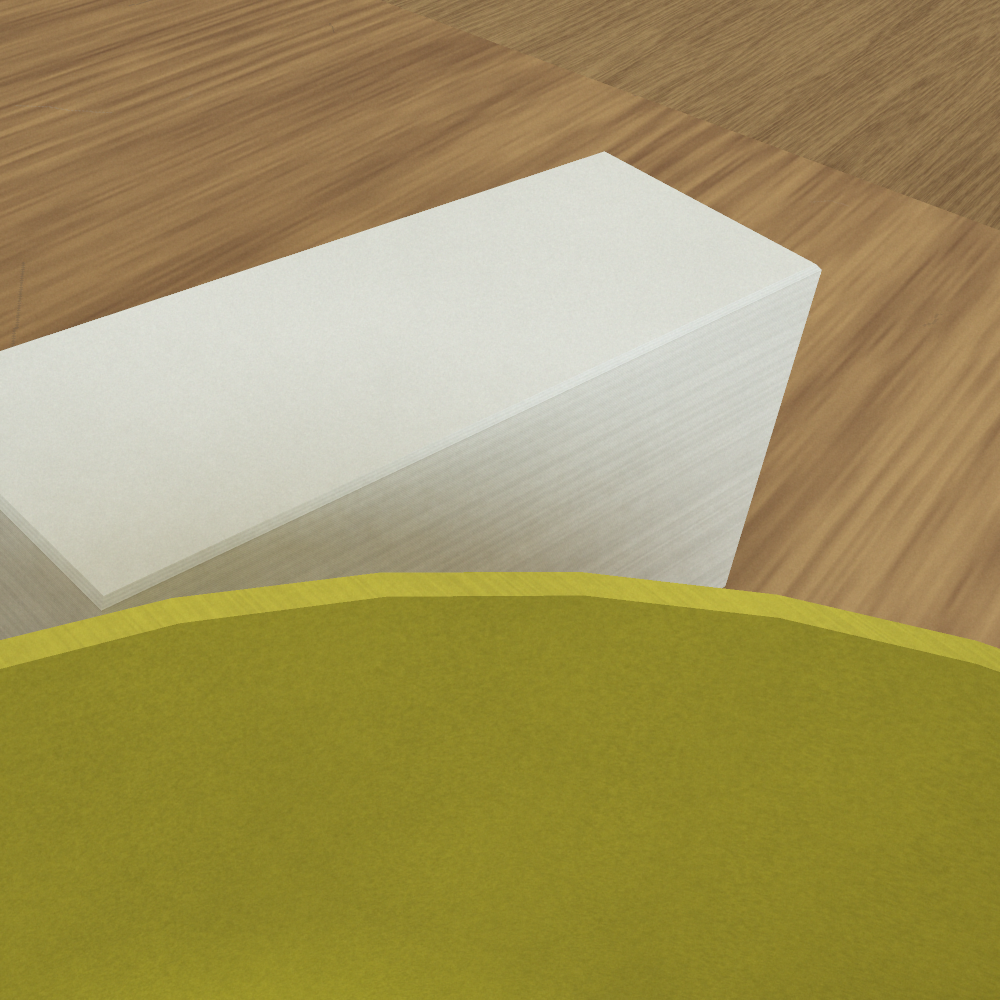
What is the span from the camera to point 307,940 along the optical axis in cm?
14.3

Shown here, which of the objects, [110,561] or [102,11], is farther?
[102,11]

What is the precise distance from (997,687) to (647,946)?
0.050 metres

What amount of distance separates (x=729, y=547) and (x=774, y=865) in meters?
0.155

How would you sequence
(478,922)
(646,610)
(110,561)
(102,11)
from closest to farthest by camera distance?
1. (646,610)
2. (478,922)
3. (110,561)
4. (102,11)

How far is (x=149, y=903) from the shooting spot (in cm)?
13.1

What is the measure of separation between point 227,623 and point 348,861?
0.035m

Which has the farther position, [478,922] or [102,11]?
[102,11]

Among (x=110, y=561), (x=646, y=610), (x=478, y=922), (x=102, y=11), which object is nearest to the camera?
(x=646, y=610)

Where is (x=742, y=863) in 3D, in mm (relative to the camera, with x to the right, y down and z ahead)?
(24, 36, 140)

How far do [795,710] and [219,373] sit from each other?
0.107 m

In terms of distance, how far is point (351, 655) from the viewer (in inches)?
4.74

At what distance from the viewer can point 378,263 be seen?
23.3cm

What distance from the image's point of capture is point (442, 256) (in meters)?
0.237

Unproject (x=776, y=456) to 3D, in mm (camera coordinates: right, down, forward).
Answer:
(67, -10, 342)

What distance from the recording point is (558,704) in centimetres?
12.8

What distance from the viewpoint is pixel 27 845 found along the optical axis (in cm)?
11.8

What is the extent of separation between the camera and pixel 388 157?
0.441m

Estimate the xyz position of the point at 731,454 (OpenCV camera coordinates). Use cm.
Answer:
(4.4, -0.9, 26.7)

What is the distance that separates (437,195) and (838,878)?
319mm

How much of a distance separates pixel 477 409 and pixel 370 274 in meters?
0.039

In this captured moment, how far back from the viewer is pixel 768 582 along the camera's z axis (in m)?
0.305

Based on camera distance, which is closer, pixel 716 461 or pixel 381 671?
pixel 381 671
